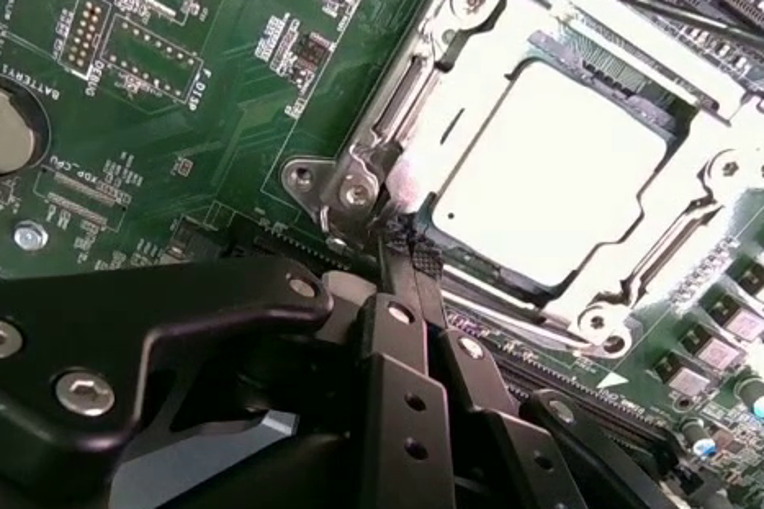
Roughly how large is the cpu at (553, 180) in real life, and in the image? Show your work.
Physical size ≈ 4.2 cm
Edge pixels: (502, 264), (604, 99)
Apparent size = √((604 - 502)² + (264 - 99)²) = 194 px
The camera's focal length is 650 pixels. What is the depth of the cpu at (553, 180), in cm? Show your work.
Distance = focal length · physical size / apparent size = 650 · 4.2 / 194 = 14.1 cm
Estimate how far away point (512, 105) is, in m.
0.136
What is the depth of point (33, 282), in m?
0.082
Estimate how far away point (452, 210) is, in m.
0.147
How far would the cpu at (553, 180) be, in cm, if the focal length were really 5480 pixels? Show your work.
Distance = focal length · physical size / apparent size = 5480 · 4.2 / 194 = 118.6 cm
